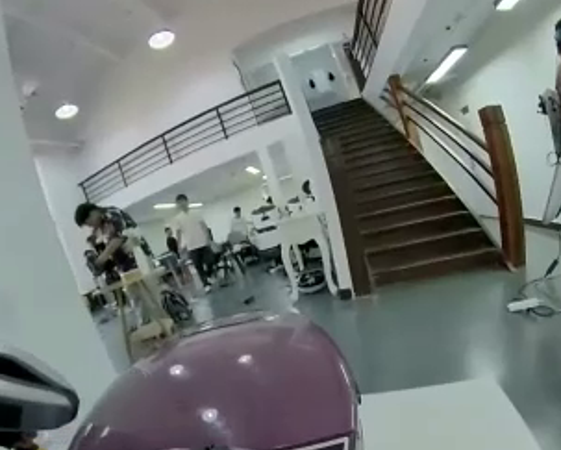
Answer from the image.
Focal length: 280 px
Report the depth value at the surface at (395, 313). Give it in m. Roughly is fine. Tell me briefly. Relative to the camera, the surface at (395, 313) sits at a depth of 1.9 m.
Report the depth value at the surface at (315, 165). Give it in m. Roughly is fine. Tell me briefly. Relative to the camera, the surface at (315, 165) sits at a depth of 2.3 m.
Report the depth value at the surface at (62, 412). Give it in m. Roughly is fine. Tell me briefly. Relative to the camera, the surface at (62, 412) sits at a depth of 0.1 m.
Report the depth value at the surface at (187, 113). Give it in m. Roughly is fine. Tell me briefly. Relative to the camera, the surface at (187, 113) sits at a depth of 6.6 m.
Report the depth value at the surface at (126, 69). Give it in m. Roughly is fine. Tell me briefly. Relative to the camera, the surface at (126, 69) sits at a depth of 6.4 m.
